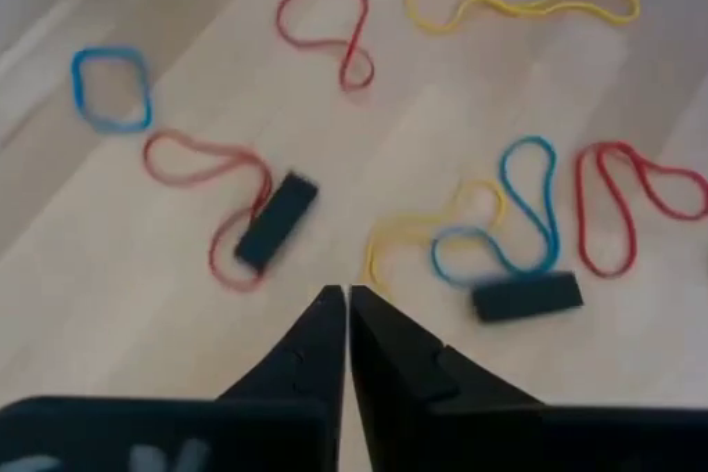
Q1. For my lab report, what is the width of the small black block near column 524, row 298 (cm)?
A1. 2.0 cm

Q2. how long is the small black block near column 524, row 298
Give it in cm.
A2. 5.8 cm

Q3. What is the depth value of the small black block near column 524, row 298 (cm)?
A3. 24.2 cm

